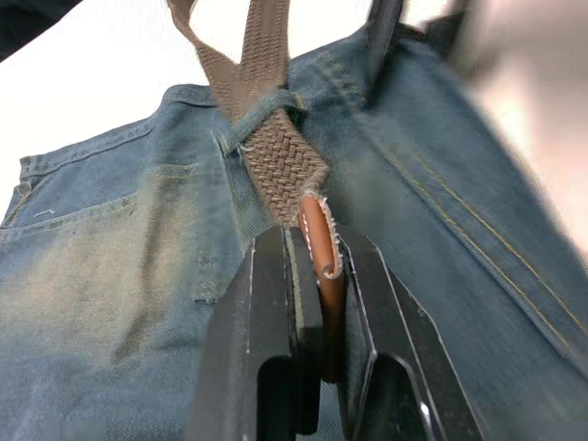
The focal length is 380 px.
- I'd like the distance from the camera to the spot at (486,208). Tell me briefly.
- The spot at (486,208) sits about 15.3 cm away.
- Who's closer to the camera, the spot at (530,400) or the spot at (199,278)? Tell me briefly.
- The spot at (530,400).
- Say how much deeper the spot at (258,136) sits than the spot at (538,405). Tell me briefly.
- 6.7 cm more distance.
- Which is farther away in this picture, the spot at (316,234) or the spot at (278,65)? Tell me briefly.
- I think the spot at (278,65).
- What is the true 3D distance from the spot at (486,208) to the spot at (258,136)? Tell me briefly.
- My estimate is 10.8 cm.
